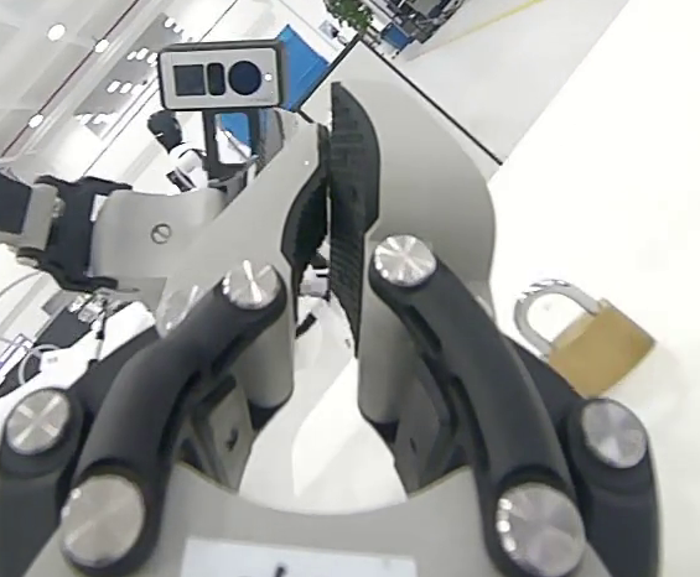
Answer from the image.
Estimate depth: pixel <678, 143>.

Pixel <678, 143> sits 37.8 cm from the camera.

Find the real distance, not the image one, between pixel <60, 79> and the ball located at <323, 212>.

I can't see the ball here.

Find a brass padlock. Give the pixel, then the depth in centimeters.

<596, 343>, 31.6 cm

